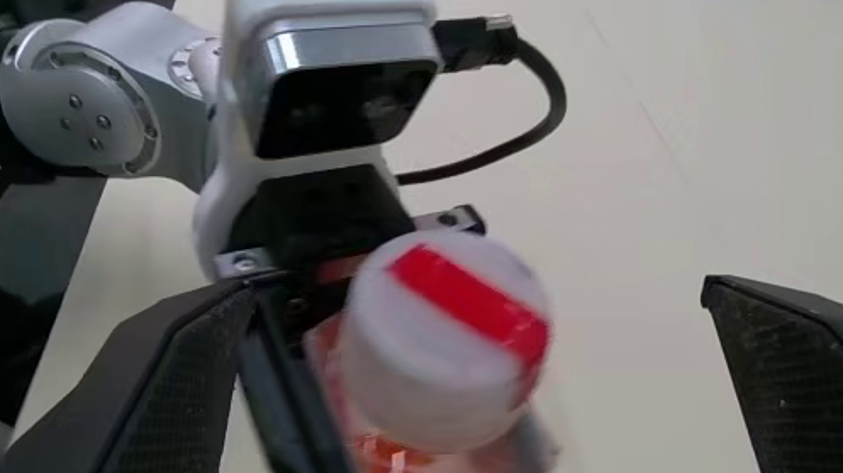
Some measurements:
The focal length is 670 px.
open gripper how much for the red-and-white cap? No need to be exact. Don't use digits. four centimetres
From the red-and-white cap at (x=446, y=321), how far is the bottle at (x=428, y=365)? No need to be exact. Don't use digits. one centimetre
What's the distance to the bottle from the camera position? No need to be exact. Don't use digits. eleven centimetres
